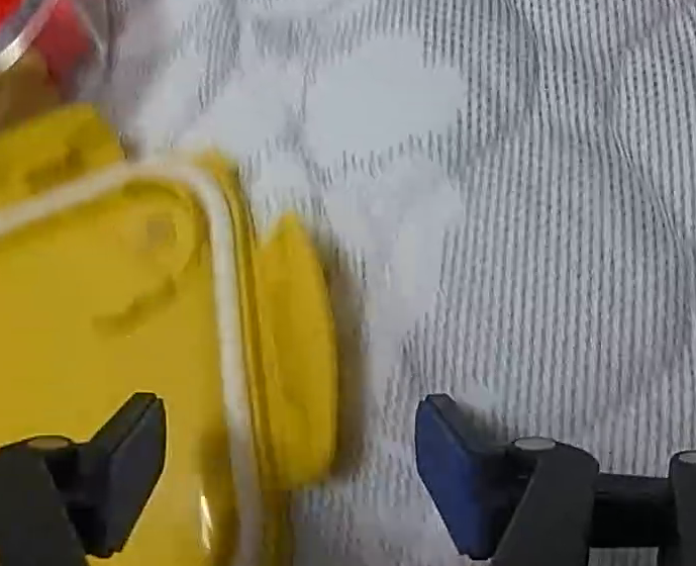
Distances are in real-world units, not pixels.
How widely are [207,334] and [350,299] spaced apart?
0.123 ft

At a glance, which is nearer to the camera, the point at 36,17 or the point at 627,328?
the point at 627,328

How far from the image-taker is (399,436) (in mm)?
172

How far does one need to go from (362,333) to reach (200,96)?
9.7cm

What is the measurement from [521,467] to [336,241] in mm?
106

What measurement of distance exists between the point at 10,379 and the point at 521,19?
0.184 meters

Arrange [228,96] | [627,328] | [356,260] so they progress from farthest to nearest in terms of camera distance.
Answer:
[228,96]
[356,260]
[627,328]

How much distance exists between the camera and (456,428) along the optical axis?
0.116 m

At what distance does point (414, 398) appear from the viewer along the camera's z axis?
17.4cm

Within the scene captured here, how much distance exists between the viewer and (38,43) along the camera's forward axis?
8.91 inches

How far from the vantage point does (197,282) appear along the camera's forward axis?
19.9 cm

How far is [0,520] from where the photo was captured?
0.073 m

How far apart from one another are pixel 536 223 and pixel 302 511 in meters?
0.088

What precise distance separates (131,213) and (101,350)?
0.041m

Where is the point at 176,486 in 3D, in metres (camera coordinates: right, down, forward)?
(-0.042, 0.051, 0.180)

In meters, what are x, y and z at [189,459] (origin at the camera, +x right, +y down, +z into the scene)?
(-0.039, 0.044, 0.181)

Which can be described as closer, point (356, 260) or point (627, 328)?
point (627, 328)

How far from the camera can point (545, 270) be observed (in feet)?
0.571

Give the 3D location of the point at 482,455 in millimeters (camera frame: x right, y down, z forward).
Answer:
(19, 24, 102)

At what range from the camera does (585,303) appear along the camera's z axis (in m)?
0.168

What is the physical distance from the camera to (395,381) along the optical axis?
177mm

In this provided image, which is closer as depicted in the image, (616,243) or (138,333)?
(616,243)

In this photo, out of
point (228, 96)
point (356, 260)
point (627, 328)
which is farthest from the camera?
point (228, 96)
